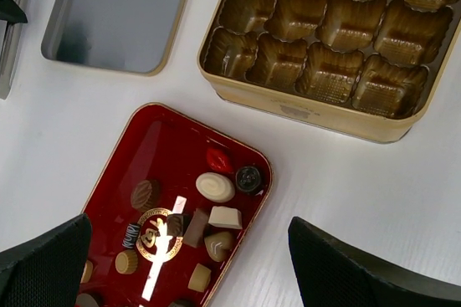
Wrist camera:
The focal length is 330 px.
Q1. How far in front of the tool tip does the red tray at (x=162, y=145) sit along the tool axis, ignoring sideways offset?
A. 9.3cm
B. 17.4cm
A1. B

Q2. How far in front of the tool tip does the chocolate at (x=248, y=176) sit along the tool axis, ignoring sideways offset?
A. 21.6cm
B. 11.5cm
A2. B

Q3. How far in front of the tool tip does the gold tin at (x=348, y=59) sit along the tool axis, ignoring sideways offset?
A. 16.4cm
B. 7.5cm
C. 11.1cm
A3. A

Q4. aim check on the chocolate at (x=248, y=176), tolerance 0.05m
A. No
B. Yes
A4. A

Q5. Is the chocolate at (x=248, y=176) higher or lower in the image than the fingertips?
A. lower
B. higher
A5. B

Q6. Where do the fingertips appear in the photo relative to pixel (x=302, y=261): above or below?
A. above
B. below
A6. A

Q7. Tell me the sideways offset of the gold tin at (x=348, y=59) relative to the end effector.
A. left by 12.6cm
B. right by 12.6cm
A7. B

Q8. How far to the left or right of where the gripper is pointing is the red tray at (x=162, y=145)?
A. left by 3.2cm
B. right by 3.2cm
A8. A

